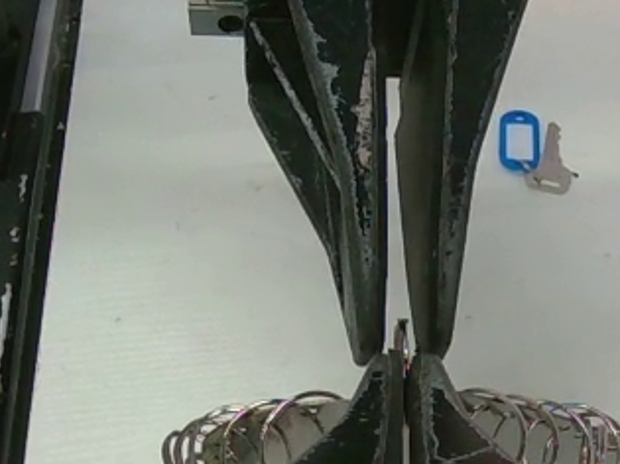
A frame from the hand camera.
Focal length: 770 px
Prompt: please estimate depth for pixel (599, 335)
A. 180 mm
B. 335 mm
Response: B

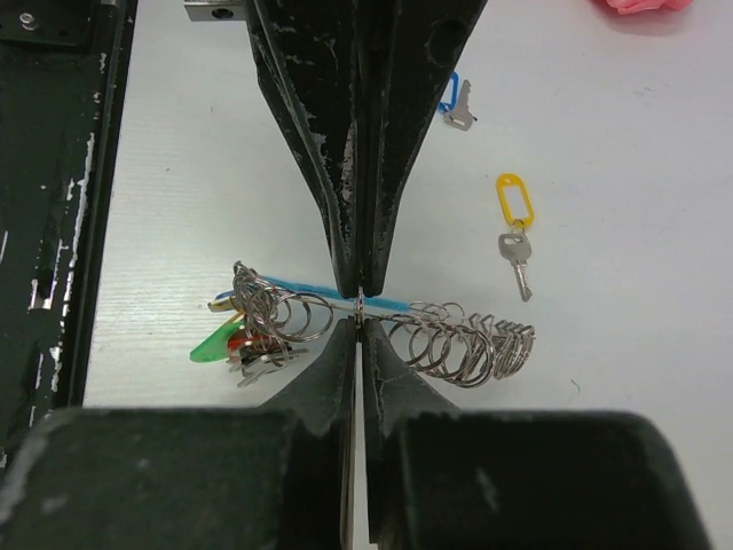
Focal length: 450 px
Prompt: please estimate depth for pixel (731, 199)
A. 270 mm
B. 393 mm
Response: B

